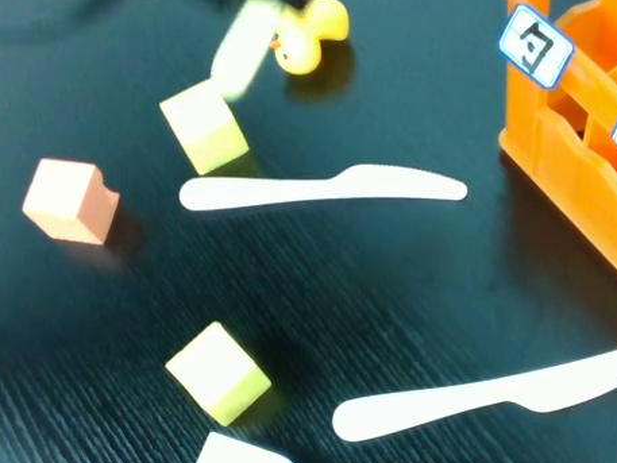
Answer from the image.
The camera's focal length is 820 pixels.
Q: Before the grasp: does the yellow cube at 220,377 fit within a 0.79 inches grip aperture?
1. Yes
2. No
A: 2. No
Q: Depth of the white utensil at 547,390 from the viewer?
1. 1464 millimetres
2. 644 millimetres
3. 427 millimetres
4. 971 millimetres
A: 3. 427 millimetres
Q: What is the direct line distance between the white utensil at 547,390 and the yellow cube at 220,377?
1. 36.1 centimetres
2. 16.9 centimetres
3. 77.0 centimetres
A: 2. 16.9 centimetres
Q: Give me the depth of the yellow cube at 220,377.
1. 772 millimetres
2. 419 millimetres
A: 2. 419 millimetres
